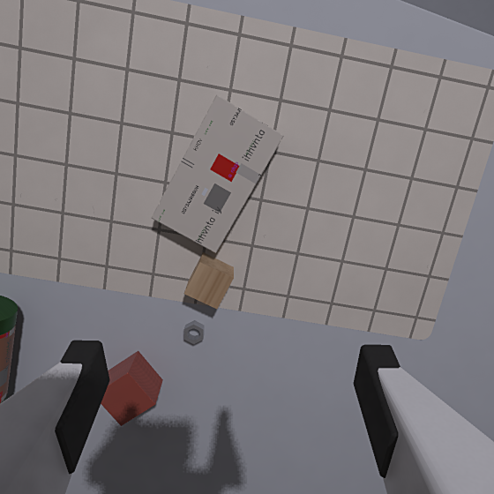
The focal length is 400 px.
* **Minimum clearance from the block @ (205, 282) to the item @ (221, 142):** 1.1 cm
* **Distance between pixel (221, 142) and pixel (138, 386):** 23.9 cm
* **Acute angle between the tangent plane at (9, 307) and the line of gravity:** 0°
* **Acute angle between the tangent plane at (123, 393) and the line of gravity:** 90°
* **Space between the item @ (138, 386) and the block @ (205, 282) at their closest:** 9.3 cm
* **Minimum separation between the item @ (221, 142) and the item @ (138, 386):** 13.8 cm
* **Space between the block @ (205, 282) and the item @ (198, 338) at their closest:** 3.5 cm
